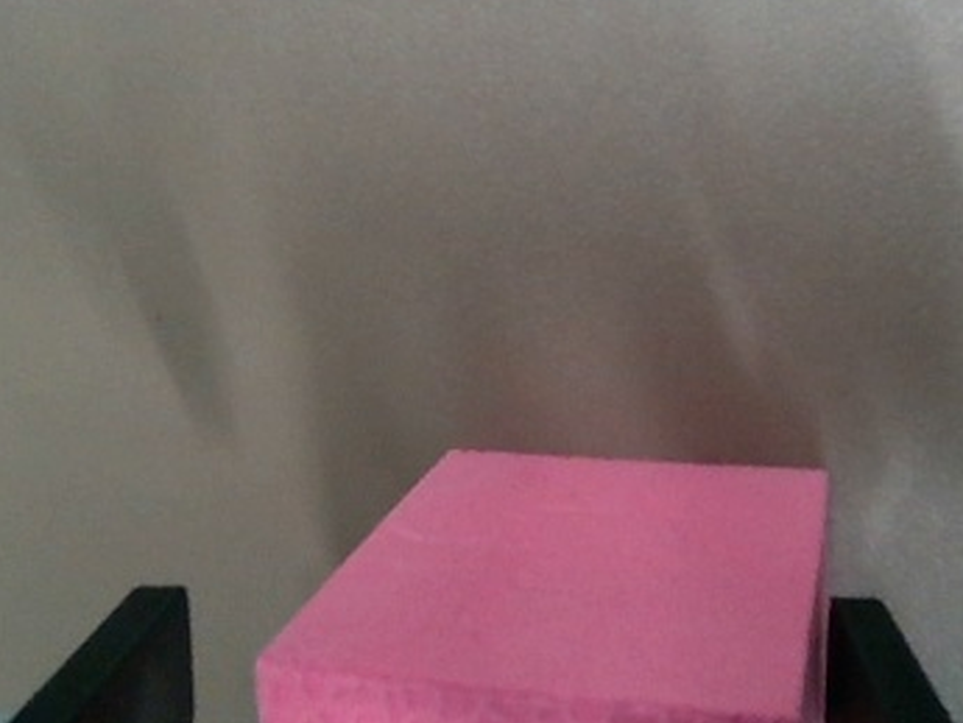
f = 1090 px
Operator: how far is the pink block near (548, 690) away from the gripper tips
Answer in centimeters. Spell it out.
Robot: Five centimetres.
